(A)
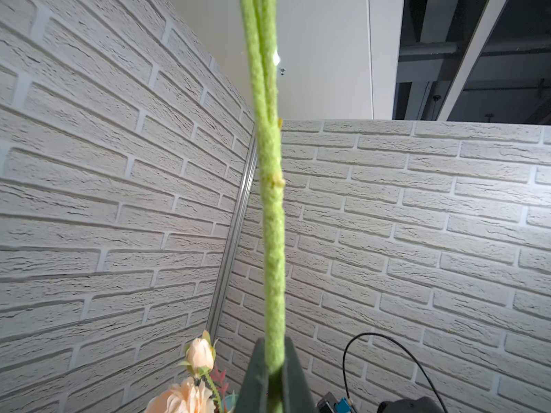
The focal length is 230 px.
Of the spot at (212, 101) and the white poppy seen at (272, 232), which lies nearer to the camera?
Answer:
the white poppy seen at (272, 232)
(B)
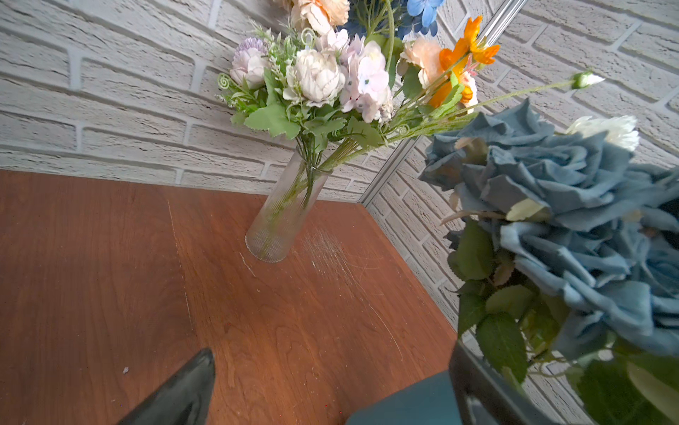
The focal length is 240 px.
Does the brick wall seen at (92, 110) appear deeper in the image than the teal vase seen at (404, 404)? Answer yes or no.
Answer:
yes
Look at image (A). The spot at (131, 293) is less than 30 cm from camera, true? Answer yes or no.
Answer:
no
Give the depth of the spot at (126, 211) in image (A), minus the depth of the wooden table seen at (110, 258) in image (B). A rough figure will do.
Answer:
19 cm
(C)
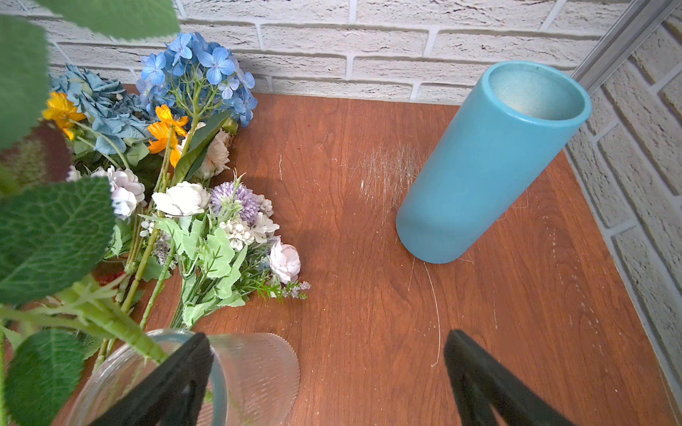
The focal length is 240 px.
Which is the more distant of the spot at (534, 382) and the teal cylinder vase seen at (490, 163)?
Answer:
the spot at (534, 382)
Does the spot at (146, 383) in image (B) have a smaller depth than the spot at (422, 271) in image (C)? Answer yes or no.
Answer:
yes
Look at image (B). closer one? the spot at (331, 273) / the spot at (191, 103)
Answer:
the spot at (191, 103)
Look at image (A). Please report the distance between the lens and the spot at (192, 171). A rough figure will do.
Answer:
64 cm
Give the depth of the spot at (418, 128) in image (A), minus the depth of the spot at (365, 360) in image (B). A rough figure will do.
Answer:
25 cm
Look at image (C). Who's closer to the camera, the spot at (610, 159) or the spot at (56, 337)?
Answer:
the spot at (56, 337)
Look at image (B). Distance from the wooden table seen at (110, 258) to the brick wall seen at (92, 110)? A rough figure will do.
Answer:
20 cm
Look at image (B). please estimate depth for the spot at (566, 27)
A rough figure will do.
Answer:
52 cm
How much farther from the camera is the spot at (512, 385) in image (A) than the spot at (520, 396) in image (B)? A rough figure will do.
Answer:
45 cm
